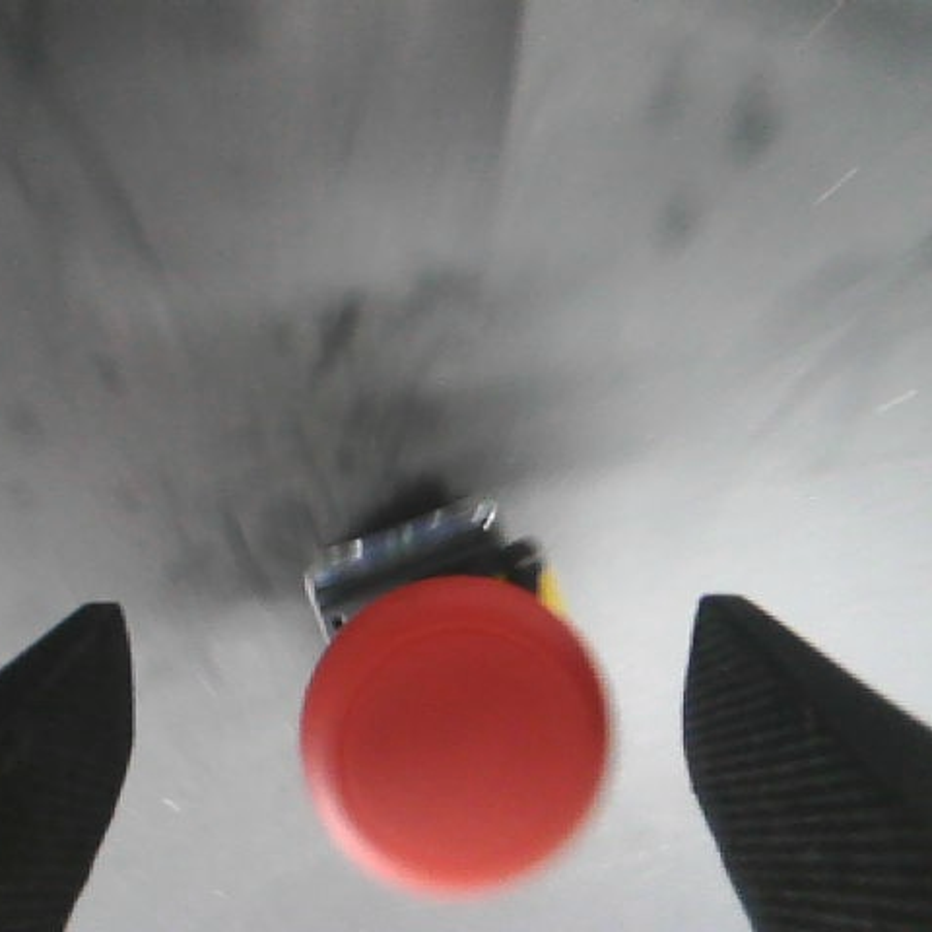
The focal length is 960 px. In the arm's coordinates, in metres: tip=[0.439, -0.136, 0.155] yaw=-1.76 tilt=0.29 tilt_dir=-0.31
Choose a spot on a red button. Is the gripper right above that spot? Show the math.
Red button: pixel (457, 719)
Going straight down, the gripper lands at: (416, 664)
Error right in the image: about 0.004 m
Error up in the image: about -0.002 m
Image right, in the arm's axes = (cos(yaw), sin(yaw)) = (cos(-1.76), sin(-1.76)) = (-0.188, -0.982)
Image up, in the arm's axes = (-sin(yaw), cos(yaw)) = (0.982, -0.188)
Move = error right * image right + error up * image up = 0.004 * (-0.188, -0.982) + (-0.002) * (0.982, -0.188) = (-0.003, -0.004) m
Target = tip + move = (0.439, -0.136) + (-0.003, -0.004) = (0.436, -0.140) m
Distance to move = sqrt((-0.003)^2 + (-0.004)^2) = 0.005 m
Lined up (within 0.02 m)? 0.005 < 0.02, so yes
